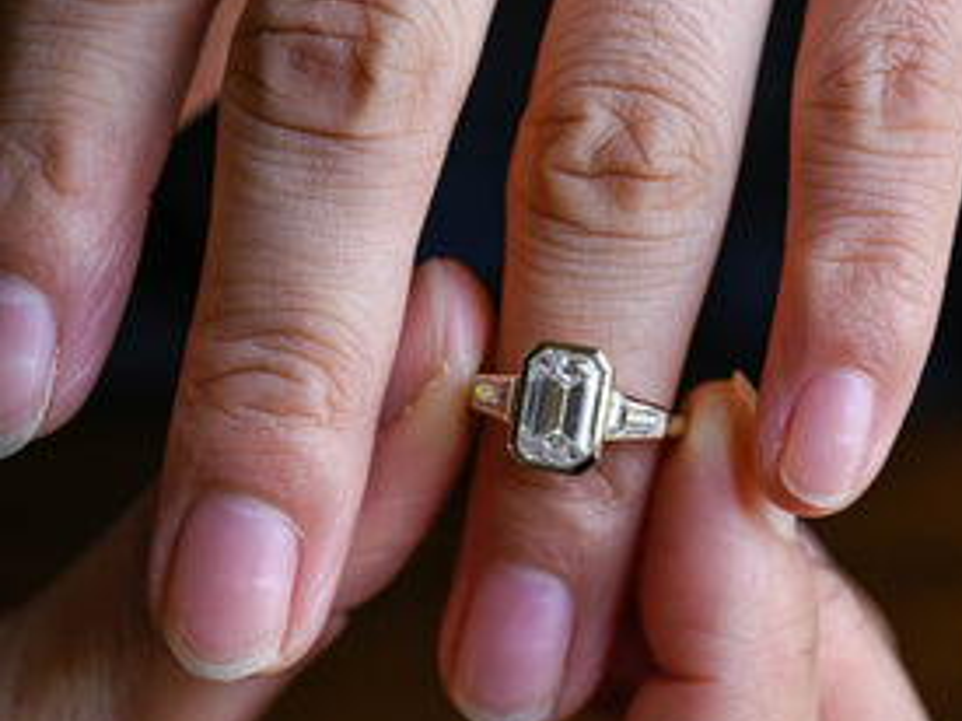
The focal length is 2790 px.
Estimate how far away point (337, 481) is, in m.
0.24
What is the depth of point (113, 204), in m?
0.25
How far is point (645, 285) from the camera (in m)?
0.25
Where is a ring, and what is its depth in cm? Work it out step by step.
Position in the image: (564, 407)
Opposite edges: (474, 393), (676, 425)
Size in pixels = √((676 - 474)² + (425 - 393)²) = 205 px
Physical size ≈ 1.8 cm
Distance = focal length × physical size / size in pixels = 2790 × 1.8 / 205 = 24.5 cm
